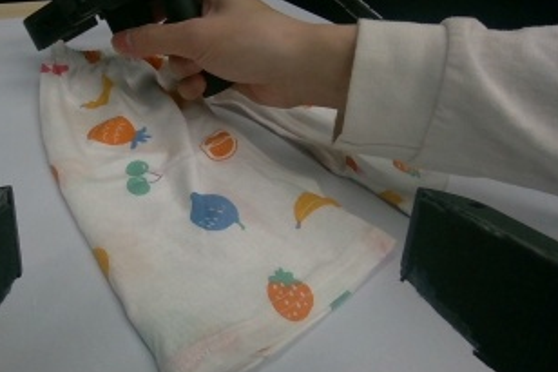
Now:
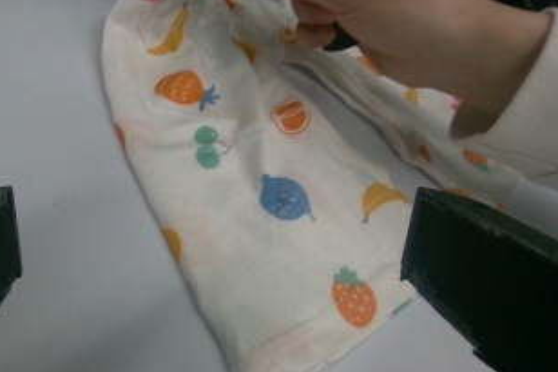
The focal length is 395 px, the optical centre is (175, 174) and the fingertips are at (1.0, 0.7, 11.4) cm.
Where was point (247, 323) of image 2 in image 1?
[176, 326]
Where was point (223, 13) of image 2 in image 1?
[149, 71]
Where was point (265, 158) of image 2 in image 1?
[193, 179]
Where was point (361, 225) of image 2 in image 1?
[294, 230]
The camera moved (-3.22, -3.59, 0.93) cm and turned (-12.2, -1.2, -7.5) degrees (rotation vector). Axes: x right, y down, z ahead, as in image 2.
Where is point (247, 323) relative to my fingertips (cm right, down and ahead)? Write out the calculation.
Same point in image 1: (176, 326)
Lens distortion: small
With the camera's turn undone = (176, 326) rotated by (12.2, 1.2, 7.5) degrees = (171, 235)
Disparity in y = 235 - 323 = -88 px
Pixels from centre = 235 - 174 = 61 px
Depth = (focal length × move down - pixels from centre × move ahead) / disparity = (395 × (-3.59) - 61 × 0.93) / (-88) = (-1418.05 - 56.73) / (-88) = -1474.78 / (-88) = 16.8 cm
Right of the camera = (x - centre x) × depth / focal length = (247 - 175) × 16.8 / 395 = 3.1 cm
Down from the camera = (y - centre y) × depth / focal length = (323 - 174) × 16.8 / 395 = 6.3 cm
Offset = (right, down, depth) - fingertips = (3.1, 6.3, 16.8) - (1.0, 0.7, 11.4) = (2.1, 5.6, 5.4) cm
Between the fingers? no
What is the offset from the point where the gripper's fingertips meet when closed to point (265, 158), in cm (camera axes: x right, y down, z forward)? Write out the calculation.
Same point in image 1: (193, 179)
Lens distortion: small
With the camera's turn undone = (193, 179) rotated by (12.2, 1.2, 7.5) degrees = (207, 97)
Disparity in y = 97 - 158 = -61 px
Pixels from centre = 97 - 174 = -77 px
Depth = (focal length × move down - pixels from centre × move ahead) / disparity = (395 × (-3.59) - (-77) × 0.93) / (-61) = (-1418.05 - (-71.61)) / (-61) = -1346.44 / (-61) = 22.1 cm
Right of the camera = (x - centre x) × depth / focal length = (265 - 175) × 22.1 / 395 = 5.0 cm
Down from the camera = (y - centre y) × depth / focal length = (158 - 174) × 22.1 / 395 = -0.9 cm
Offset = (right, down, depth) - fingertips = (5.0, -0.9, 22.1) - (1.0, 0.7, 11.4) = (4.0, -1.6, 10.7) cm
Between the fingers? no
